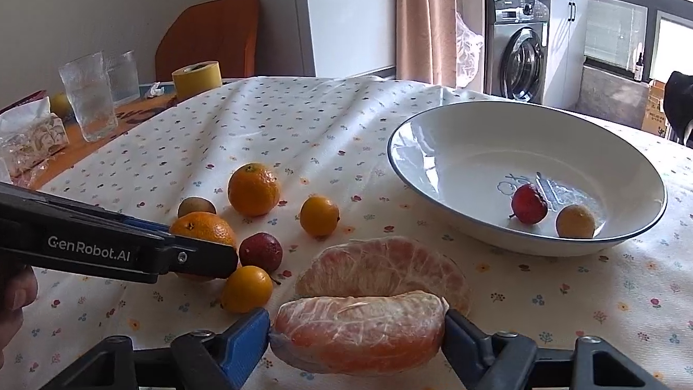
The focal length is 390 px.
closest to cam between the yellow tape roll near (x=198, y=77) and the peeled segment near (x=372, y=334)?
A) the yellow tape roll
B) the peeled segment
B
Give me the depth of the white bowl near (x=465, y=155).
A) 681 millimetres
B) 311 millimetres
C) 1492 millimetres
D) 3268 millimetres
B
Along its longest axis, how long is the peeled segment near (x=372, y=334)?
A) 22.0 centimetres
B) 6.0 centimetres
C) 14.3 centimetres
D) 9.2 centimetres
B
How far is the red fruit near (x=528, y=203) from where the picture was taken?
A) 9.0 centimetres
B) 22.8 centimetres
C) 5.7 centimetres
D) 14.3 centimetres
B
